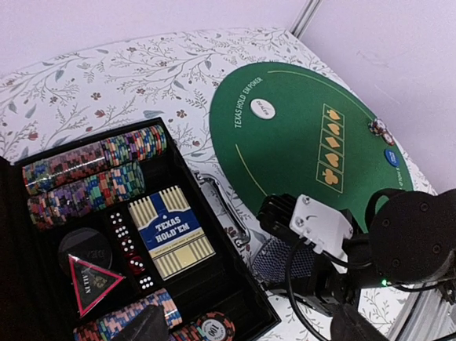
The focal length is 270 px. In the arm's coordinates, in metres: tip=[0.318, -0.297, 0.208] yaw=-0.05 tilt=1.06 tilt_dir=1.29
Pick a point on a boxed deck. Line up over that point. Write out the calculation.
Boxed deck: pixel (171, 232)
Going straight down, the gripper lands at: (183, 327)
Offset right in the picture ≈ -0.021 m
Offset up in the picture ≈ 0.099 m
Picture right, in the arm's axes = (cos(yaw), sin(yaw)) = (cos(-0.05), sin(-0.05)) = (0.999, -0.050)
Picture up, in the arm's axes = (-sin(yaw), cos(yaw)) = (0.050, 0.999)
Move = offset right × picture right + offset up × picture up = -0.021 × (0.999, -0.050) + 0.099 × (0.050, 0.999) = (-0.016, 0.100) m
Target = tip + move = (0.318, -0.297) + (-0.016, 0.100) = (0.302, -0.197) m
Distance to move = √((-0.016)² + 0.100²) = 0.101 m
Lined up before the move (within 0.02 m)? 0.101 ≥ 0.02, so no
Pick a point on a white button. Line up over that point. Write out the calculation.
White button: pixel (263, 110)
Going straight down, the gripper lands at: (183, 327)
Offset right in the picture ≈ 0.102 m
Offset up in the picture ≈ 0.358 m
Picture right, in the arm's axes = (cos(yaw), sin(yaw)) = (cos(-0.05), sin(-0.05)) = (0.999, -0.050)
Picture up, in the arm's axes = (-sin(yaw), cos(yaw)) = (0.050, 0.999)
Move = offset right × picture right + offset up × picture up = 0.102 × (0.999, -0.050) + 0.358 × (0.050, 0.999) = (0.120, 0.353) m
Target = tip + move = (0.318, -0.297) + (0.120, 0.353) = (0.438, 0.056) m
Distance to move = √(0.120² + 0.353²) = 0.373 m
Lined up before the move (within 0.02 m)? 0.373 ≥ 0.02, so no
